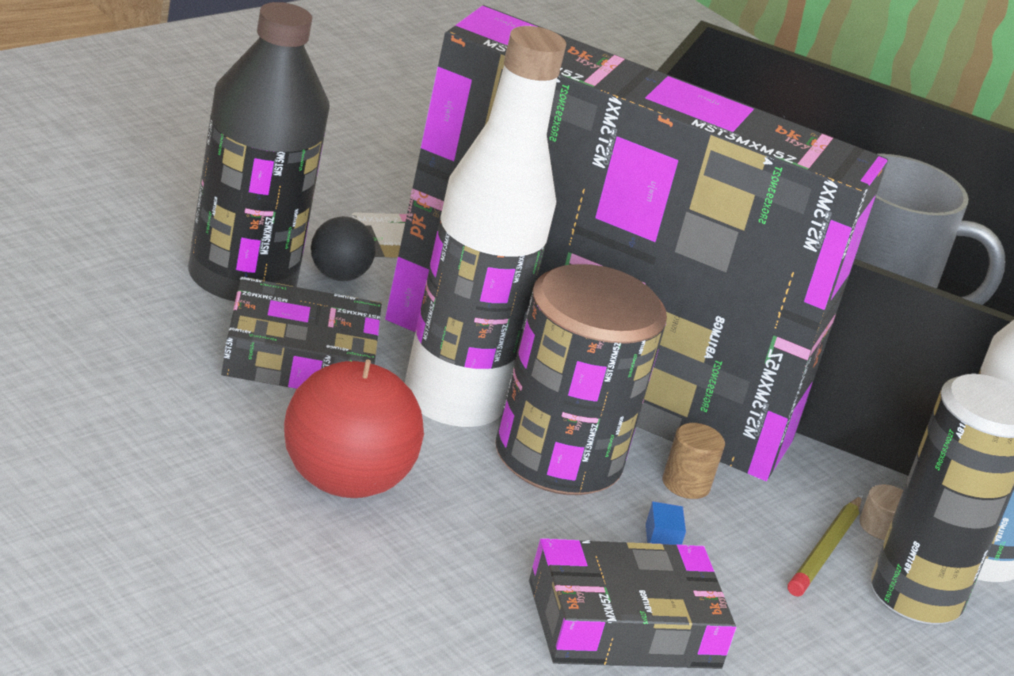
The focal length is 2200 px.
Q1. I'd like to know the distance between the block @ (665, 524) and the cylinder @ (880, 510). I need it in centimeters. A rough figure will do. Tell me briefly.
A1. Looks like 13 cm.

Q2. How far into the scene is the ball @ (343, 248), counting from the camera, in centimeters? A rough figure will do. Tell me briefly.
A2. The ball @ (343, 248) sits about 133 cm away.

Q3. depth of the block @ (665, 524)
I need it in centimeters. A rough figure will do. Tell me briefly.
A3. Its depth is about 119 cm.

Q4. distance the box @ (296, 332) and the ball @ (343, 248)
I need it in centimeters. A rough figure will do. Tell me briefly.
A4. That's roughly 10 cm.

